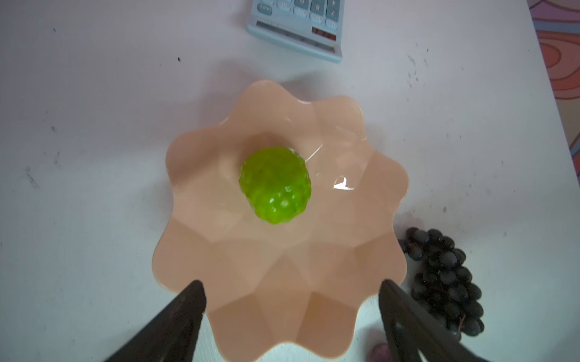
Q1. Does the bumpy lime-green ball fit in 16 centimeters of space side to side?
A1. Yes

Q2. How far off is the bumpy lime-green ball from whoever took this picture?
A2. 18.5 centimeters

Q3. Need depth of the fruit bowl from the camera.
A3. 23.7 centimeters

